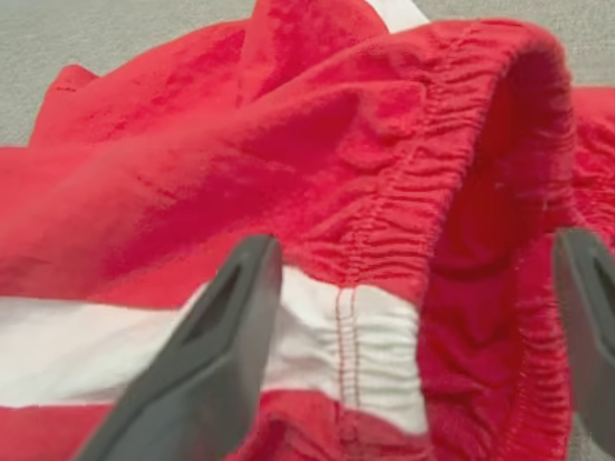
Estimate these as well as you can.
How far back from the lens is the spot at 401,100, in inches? 5.7 in.
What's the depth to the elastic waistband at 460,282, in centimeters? 16.4 cm.
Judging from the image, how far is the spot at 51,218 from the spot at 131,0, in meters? 0.290 m.
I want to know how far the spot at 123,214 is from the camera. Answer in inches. 7.0 in.
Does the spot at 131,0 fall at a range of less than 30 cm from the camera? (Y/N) N.
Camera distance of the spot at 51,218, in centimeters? 18.7 cm.
